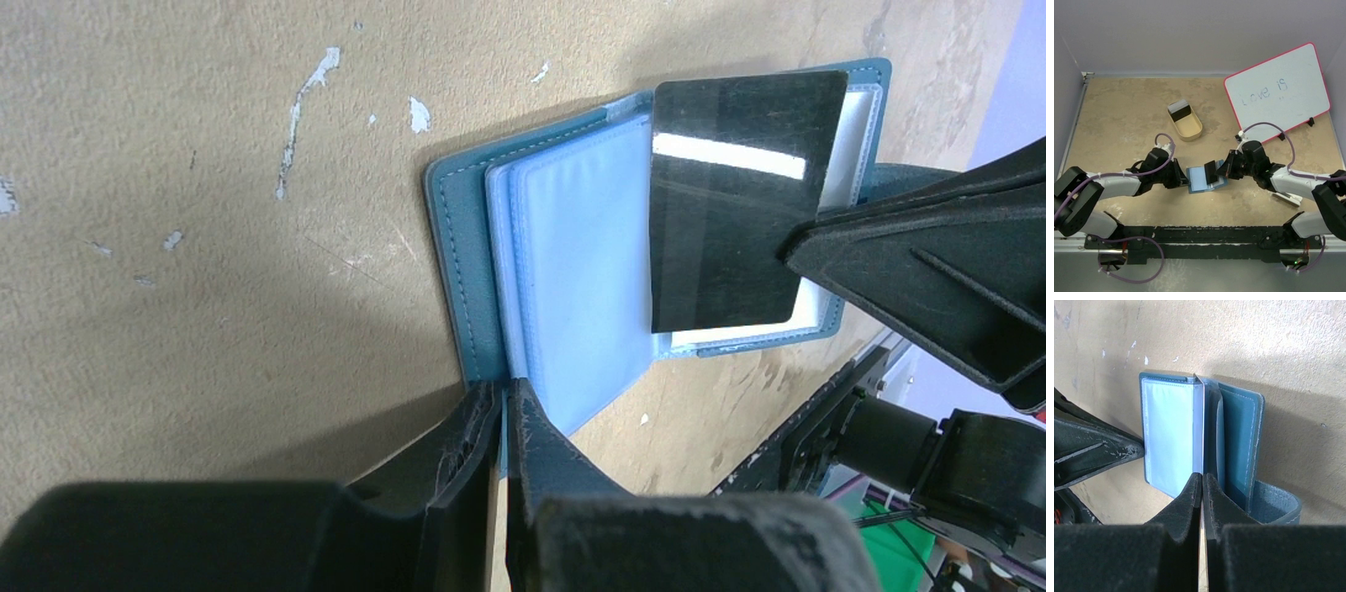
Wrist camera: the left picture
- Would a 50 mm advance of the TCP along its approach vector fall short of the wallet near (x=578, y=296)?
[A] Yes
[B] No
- [B]
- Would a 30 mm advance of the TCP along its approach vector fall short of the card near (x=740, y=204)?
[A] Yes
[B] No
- [A]
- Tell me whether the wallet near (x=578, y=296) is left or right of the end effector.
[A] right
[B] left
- [A]
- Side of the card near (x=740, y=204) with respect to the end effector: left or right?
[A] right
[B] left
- [A]
